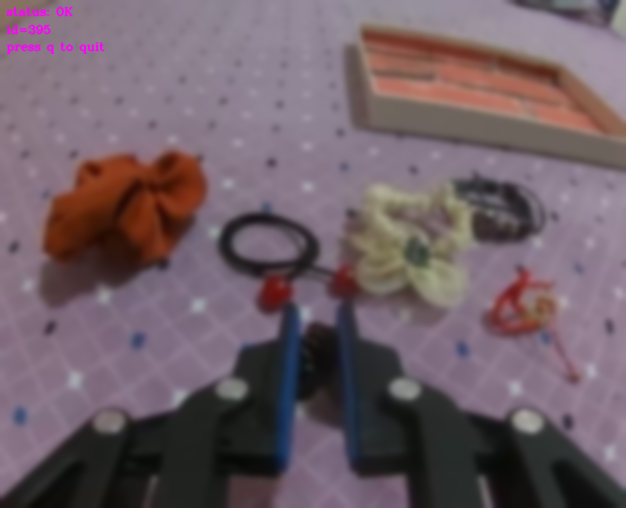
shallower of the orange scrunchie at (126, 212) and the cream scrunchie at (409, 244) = the orange scrunchie
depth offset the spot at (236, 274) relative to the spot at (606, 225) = -0.055 meters
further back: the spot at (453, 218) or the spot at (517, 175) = the spot at (517, 175)
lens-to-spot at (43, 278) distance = 0.193 meters
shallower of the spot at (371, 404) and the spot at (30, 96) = the spot at (371, 404)
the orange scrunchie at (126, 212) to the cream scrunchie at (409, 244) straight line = 0.146 meters
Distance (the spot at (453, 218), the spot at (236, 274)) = 0.127 meters
